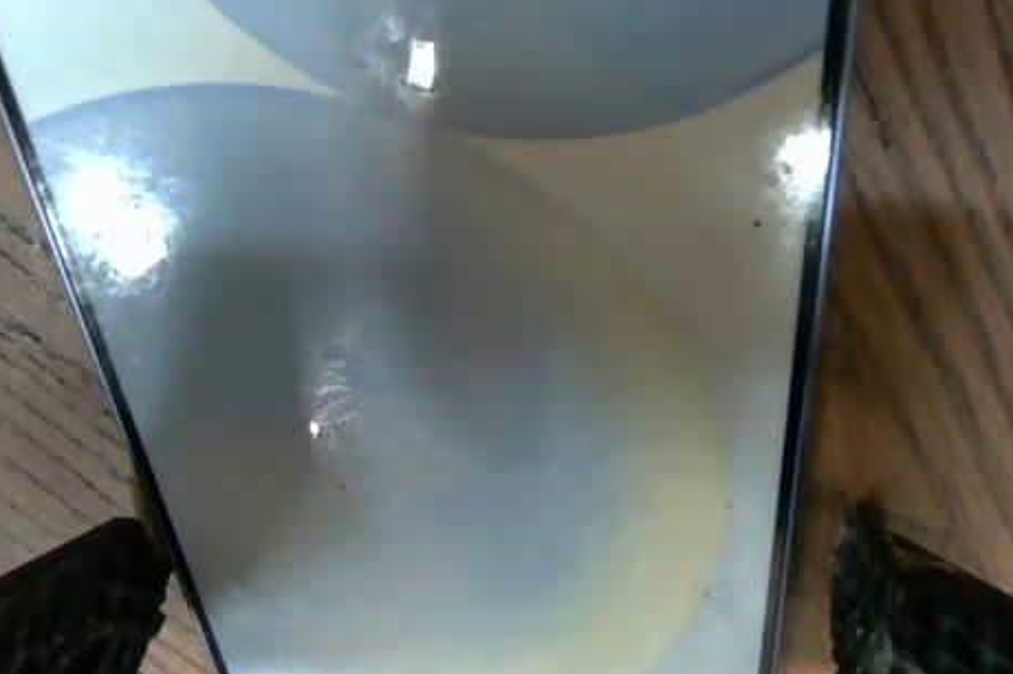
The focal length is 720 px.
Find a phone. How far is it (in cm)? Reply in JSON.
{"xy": [423, 139], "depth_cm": 7.0}
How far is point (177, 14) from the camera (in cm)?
6.5
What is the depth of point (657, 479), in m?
0.09
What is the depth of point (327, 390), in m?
0.08
